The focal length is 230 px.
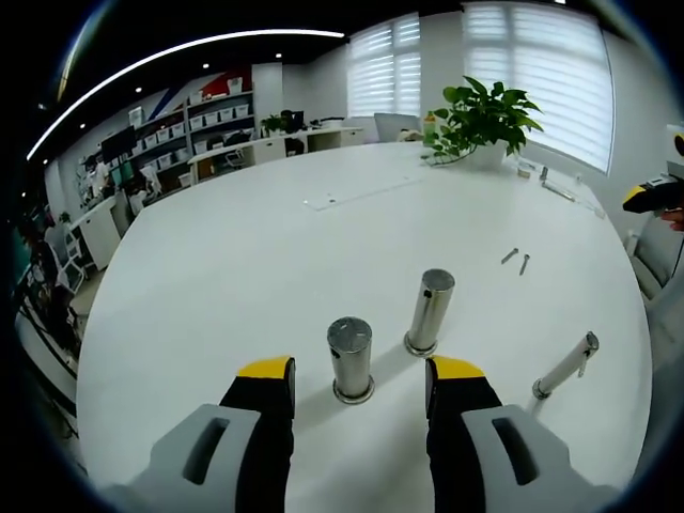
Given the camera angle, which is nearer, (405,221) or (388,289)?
(388,289)

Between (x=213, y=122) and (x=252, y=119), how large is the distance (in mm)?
856

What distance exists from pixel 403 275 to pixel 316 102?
523.2 cm

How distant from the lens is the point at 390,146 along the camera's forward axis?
1008mm

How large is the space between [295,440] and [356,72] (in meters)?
4.365

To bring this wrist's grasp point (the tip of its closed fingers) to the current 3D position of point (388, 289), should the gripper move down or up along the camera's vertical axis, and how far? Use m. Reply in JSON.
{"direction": "up", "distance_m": 0.033}

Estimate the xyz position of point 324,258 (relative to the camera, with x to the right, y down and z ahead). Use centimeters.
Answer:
(-3.6, -0.4, 25.2)

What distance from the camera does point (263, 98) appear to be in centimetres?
356.9

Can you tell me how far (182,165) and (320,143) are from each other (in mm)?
2924

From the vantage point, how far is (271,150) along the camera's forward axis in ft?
7.586

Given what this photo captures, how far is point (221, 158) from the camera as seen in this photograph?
3.417 meters

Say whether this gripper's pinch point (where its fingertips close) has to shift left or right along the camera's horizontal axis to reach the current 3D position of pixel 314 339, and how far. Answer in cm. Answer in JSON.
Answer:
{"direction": "left", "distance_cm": 3.6}

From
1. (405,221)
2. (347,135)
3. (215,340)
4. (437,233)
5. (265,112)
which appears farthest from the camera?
(265,112)

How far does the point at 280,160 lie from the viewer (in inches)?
31.72

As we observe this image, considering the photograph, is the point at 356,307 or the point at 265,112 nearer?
the point at 356,307

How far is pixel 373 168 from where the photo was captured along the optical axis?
0.600m

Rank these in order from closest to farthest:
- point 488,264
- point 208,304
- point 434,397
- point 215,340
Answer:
point 434,397, point 215,340, point 208,304, point 488,264

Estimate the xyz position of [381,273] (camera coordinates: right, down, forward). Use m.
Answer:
(0.025, 0.012, 0.228)

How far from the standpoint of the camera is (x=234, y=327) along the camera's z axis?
170 millimetres

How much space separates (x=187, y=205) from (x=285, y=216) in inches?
13.91

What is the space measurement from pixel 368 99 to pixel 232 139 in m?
2.198

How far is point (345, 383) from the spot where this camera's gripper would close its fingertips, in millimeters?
13

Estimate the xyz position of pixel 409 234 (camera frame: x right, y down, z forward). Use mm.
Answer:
(70, -35, 292)

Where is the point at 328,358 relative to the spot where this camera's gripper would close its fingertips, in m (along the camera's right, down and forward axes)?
(-0.023, 0.011, 0.036)

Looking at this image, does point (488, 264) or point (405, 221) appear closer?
point (488, 264)

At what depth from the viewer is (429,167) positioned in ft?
2.100

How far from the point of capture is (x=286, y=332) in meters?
0.169
